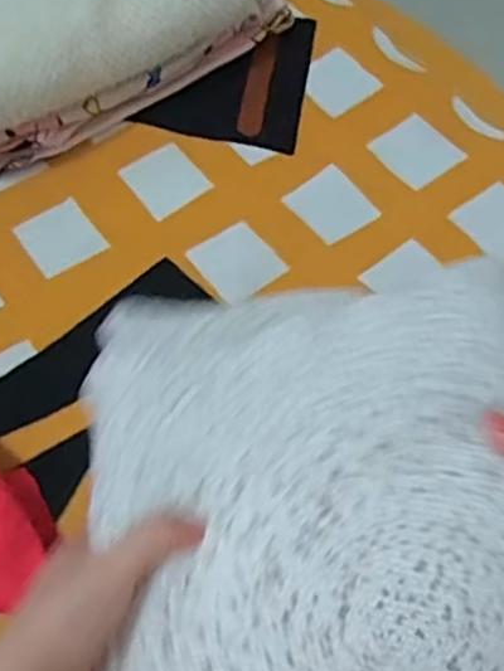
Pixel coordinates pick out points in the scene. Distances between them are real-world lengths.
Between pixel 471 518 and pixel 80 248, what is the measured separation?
1.375 feet

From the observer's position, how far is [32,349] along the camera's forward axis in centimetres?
58.5

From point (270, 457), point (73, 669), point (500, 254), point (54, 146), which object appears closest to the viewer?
point (73, 669)

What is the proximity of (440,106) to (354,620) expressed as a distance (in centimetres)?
50.4

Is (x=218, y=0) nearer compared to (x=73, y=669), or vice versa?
(x=73, y=669)

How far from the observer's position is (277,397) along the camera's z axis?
353mm

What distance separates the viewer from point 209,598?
32.9 cm

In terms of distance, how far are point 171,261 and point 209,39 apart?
0.207 metres

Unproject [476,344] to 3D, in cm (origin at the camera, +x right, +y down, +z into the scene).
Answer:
(11.1, 0.5, 35.6)

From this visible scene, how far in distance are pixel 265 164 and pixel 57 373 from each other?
0.258 metres

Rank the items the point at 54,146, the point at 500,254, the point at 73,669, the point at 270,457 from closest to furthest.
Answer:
1. the point at 73,669
2. the point at 270,457
3. the point at 500,254
4. the point at 54,146

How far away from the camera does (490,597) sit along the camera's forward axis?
32.3 centimetres

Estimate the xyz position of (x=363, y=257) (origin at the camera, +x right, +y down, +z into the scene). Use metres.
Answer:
(0.092, -0.063, 0.604)

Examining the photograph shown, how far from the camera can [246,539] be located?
13.12 inches

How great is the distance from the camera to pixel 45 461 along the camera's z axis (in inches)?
21.21

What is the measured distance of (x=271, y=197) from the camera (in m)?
0.639

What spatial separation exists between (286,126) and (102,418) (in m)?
0.391

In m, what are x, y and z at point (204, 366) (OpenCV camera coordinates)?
(-0.023, 0.017, 0.371)

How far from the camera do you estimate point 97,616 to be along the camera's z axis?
1.028 ft

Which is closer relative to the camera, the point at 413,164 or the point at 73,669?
the point at 73,669

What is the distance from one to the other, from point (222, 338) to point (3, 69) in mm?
343

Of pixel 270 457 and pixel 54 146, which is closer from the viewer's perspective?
pixel 270 457

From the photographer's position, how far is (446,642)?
1.038 feet
